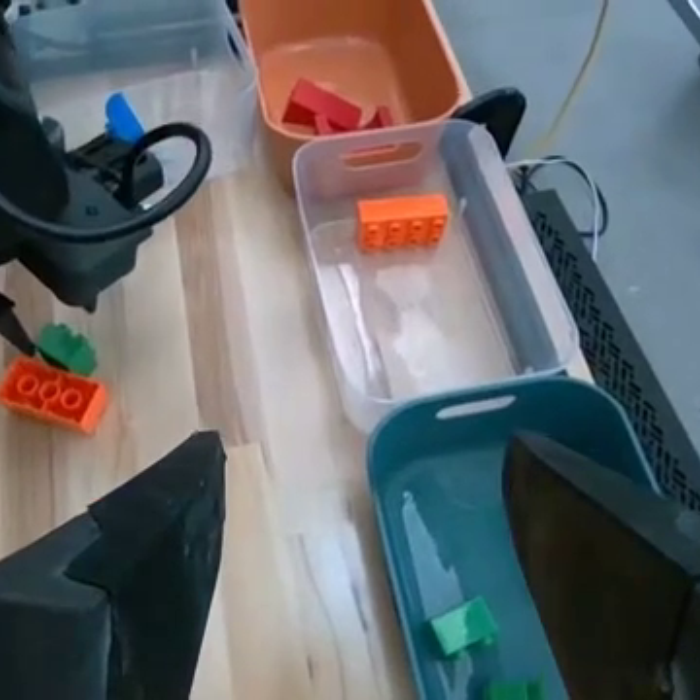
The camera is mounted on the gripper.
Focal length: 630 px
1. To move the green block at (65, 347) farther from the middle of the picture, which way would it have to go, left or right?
left
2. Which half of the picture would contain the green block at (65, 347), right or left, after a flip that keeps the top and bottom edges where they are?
right
